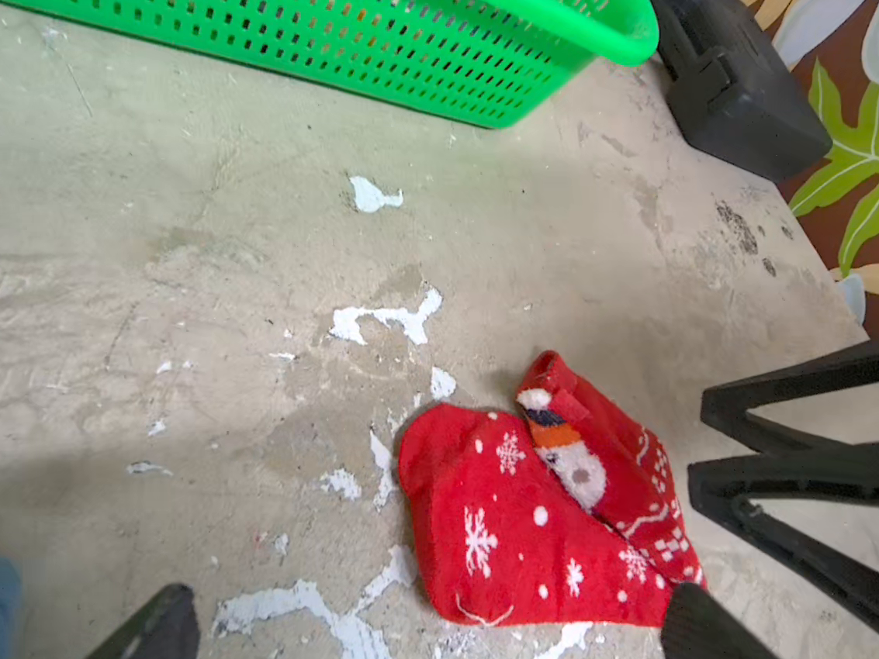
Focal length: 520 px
Query: The red sock located at <601, 453>: still ahead of the fingertips after they advance 16cm in the direction they face?
Result: No.
Query: gripper pushed 5cm where it points... still short of the matching sock located at <549, 533>?
Result: Yes.
Query: Is the matching sock located at <549, 533> on the left or right of the gripper as seen in the photo? Tell me briefly.
Result: I'm going with right.
Query: The red sock located at <601, 453>, left of the hand or right of it? Tell me briefly.
Result: From what I can see, right.
